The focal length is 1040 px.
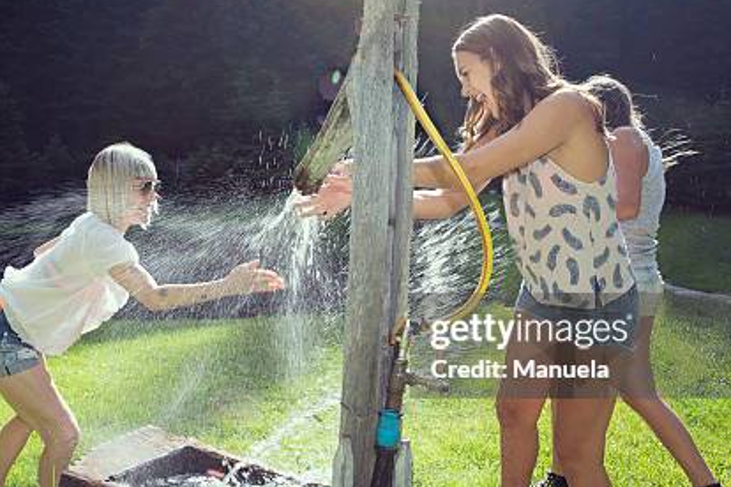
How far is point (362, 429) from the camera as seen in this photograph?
9.82 ft

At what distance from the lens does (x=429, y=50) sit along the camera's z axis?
25177 millimetres

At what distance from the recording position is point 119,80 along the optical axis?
97.6 ft

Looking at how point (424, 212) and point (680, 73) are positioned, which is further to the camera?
point (680, 73)

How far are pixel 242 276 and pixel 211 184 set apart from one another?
19.3 metres

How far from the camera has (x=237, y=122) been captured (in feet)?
84.5

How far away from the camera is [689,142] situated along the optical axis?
19013 millimetres

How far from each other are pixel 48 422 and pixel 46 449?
0.19 meters

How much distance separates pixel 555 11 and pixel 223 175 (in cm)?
972

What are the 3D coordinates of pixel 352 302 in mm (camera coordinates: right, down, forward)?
(-38, 169, 2972)

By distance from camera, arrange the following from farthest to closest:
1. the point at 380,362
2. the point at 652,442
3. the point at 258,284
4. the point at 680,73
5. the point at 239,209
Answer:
the point at 680,73 → the point at 239,209 → the point at 652,442 → the point at 258,284 → the point at 380,362

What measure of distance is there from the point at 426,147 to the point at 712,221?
479 centimetres

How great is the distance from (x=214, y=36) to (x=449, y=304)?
19.9 m

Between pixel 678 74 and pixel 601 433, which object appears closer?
pixel 601 433

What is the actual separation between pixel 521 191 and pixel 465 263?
822 cm

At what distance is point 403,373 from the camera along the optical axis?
2.90 meters

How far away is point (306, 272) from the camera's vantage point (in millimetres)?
12246

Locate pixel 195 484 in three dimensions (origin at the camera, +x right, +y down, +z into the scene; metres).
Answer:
(-0.70, 0.99, 4.27)

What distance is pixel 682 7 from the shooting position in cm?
2783

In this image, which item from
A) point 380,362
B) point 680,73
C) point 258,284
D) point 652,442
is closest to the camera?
point 380,362

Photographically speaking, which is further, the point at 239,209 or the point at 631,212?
the point at 239,209

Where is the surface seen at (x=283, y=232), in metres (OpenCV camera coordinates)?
(-1.03, -0.14, 12.95)

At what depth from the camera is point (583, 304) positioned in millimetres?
3354
